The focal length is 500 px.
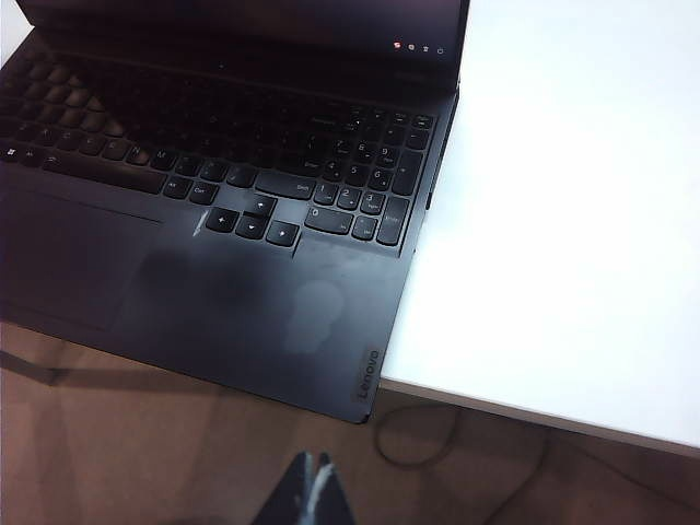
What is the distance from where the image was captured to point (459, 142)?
0.355m

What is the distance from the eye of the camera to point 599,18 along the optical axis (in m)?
0.400

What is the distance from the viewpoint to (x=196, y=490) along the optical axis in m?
0.973

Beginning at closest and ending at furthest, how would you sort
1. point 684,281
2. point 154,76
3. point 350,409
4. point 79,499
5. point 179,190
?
point 350,409 → point 684,281 → point 179,190 → point 154,76 → point 79,499

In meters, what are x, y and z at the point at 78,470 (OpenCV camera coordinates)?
(-0.561, 0.424, 1.007)

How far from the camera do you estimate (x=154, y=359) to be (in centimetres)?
28.3

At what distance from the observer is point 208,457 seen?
999mm

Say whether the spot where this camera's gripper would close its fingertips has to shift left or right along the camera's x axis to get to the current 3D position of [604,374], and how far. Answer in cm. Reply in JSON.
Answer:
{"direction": "right", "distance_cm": 14.5}

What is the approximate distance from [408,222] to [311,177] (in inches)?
2.89

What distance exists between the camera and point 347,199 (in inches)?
12.56

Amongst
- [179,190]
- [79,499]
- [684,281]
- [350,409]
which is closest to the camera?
[350,409]

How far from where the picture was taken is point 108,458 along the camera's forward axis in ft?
3.322

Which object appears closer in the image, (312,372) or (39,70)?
(312,372)

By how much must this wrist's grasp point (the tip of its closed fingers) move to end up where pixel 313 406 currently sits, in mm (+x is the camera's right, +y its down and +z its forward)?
(-14, 40, 167)

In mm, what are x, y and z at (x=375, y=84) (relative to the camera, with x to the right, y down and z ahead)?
(14, -127, 359)

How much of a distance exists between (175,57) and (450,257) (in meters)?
0.264

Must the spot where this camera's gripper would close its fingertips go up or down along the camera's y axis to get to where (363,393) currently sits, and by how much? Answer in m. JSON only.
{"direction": "down", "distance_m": 0.033}

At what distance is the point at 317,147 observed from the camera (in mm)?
340

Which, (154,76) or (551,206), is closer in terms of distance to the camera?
(551,206)

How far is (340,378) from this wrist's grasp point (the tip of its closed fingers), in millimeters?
174

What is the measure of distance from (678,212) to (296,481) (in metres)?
0.317

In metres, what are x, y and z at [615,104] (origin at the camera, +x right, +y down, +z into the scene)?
(0.186, -0.112, 0.359)

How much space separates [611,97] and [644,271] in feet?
0.459

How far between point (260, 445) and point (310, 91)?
0.824 meters

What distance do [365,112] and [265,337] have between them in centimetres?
17.3

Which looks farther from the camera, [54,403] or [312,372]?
[54,403]

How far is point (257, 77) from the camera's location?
373 mm
